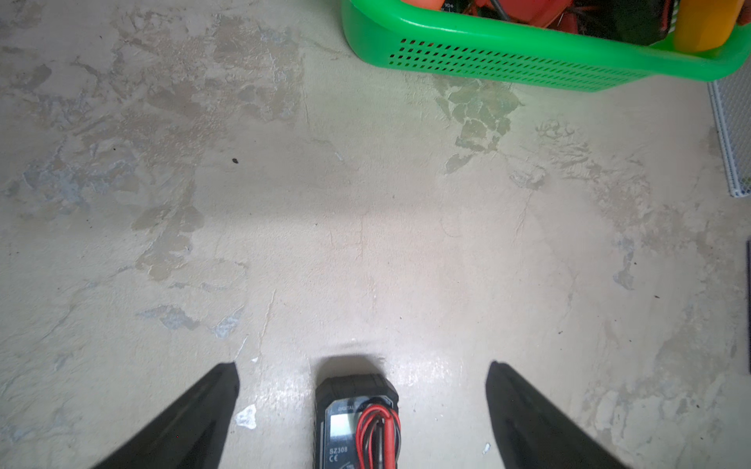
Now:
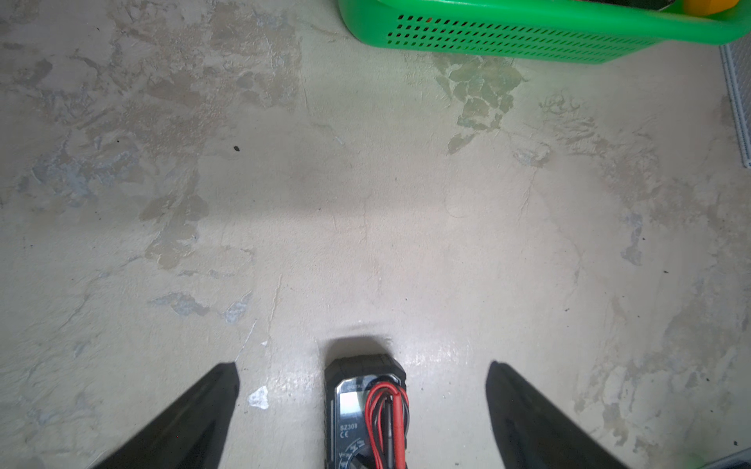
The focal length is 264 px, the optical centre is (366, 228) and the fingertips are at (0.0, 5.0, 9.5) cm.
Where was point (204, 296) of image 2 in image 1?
[195, 309]
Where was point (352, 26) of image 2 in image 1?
[355, 46]
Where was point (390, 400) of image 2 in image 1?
[382, 423]
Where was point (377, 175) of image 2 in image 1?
[375, 192]
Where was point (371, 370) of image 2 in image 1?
[363, 391]
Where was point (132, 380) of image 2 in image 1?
[114, 395]
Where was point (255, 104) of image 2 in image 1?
[256, 117]
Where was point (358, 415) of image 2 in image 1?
[348, 438]
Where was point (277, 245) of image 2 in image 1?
[271, 259]
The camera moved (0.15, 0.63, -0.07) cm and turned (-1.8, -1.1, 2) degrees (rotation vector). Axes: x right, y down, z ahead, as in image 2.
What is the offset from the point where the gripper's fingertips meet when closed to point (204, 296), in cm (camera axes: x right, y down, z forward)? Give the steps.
Match in image 1: (195, 309)
Lens distortion: small
Without the rotation = (195, 309) rotated by (1.8, 1.1, -2) degrees = (206, 305)
Parallax in y = 305 − 296 = 9 px, too small to triangulate
Estimated depth ≈ 20.4 cm
Right of the camera ≈ -12.5 cm
Down from the camera ≈ 4.9 cm
Offset = (right, down, depth) − fingertips = (-12.5, 4.9, 20.4) − (0.0, 5.0, 9.5) = (-12.5, -0.1, 10.9) cm
Between the fingers? no
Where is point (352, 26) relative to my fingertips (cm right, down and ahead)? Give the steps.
Match in image 1: (355, 46)
Lens distortion: small
Without the rotation = (355, 46) rotated by (1.8, 1.1, -2) degrees = (353, 34)
Parallax in y = 34 − 26 = 8 px, too small to triangulate
Estimated depth ≈ 21.1 cm
Right of the camera ≈ -1.0 cm
Down from the camera ≈ -15.2 cm
Offset = (right, down, depth) − fingertips = (-1.0, -15.2, 21.1) − (0.0, 5.0, 9.5) = (-1.0, -20.2, 11.6) cm
Between the fingers? no
